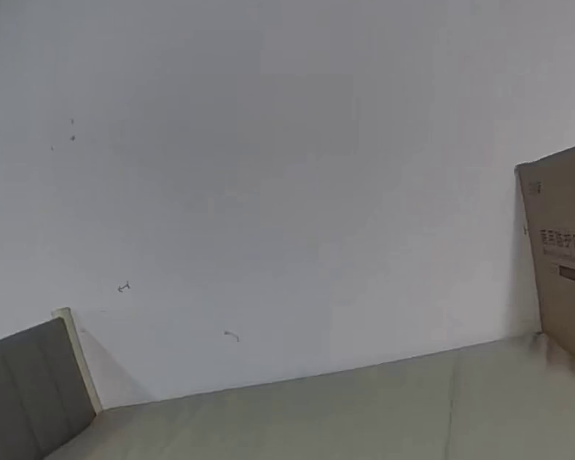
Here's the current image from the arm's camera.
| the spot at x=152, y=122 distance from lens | 1.28 m |
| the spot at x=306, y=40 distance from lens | 1.18 m |
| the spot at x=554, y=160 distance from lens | 0.82 m |
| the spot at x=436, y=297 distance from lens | 1.11 m |
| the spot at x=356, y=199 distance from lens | 1.16 m |
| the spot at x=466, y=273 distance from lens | 1.10 m |
